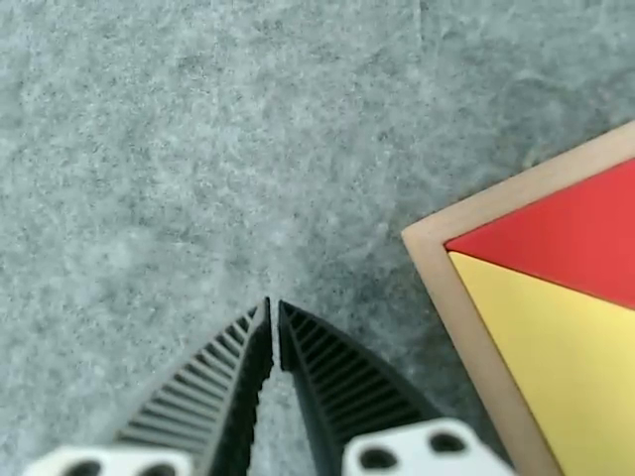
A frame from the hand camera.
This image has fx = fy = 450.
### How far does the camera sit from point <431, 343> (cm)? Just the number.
13.0

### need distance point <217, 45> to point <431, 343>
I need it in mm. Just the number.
129

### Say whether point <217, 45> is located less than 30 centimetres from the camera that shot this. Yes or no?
Yes

